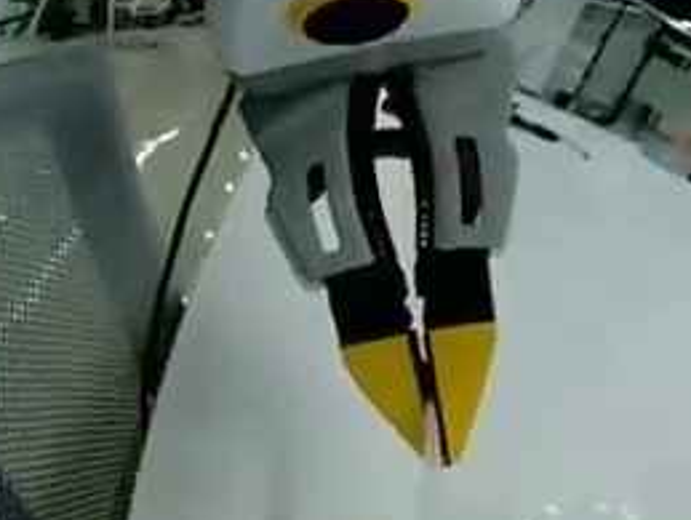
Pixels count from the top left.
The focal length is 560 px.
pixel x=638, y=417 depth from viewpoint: 34.4cm
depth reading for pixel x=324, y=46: 13.9cm
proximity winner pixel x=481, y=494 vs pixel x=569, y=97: pixel x=481, y=494
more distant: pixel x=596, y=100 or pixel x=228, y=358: pixel x=596, y=100
